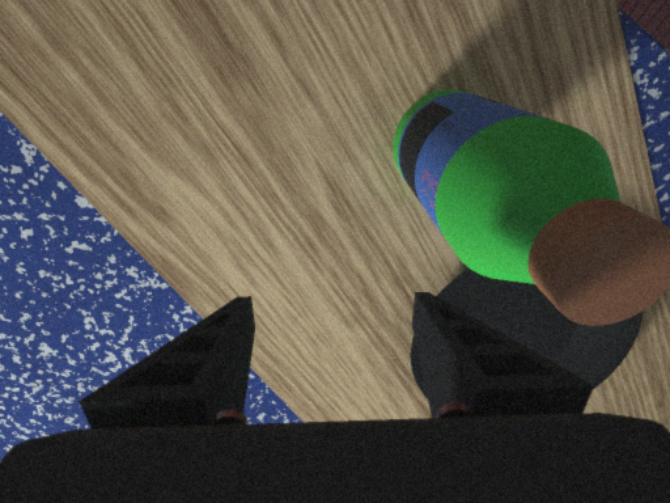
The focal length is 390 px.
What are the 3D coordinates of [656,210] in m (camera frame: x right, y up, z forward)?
(0.200, 0.026, 0.246)

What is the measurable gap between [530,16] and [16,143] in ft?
0.884

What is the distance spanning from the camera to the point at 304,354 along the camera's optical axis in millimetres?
285

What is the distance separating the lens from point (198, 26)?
186 millimetres

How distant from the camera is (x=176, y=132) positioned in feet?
0.683

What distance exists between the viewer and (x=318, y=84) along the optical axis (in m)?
0.201

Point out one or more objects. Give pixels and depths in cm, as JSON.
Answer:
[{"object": "bottle", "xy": [531, 204], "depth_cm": 10.8}]

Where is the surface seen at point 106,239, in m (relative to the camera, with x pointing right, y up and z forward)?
(-0.136, 0.007, 0.235)

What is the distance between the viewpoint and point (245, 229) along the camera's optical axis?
9.30 inches

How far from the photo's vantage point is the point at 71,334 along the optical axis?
26.6 cm

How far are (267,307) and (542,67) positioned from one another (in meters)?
0.210

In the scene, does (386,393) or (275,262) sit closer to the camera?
(275,262)

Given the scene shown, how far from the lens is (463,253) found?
0.441 feet

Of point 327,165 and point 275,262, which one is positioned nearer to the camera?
point 327,165

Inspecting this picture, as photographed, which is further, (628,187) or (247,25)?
(628,187)

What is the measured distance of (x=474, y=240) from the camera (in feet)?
0.411

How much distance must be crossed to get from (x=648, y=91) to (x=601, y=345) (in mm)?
168

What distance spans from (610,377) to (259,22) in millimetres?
353
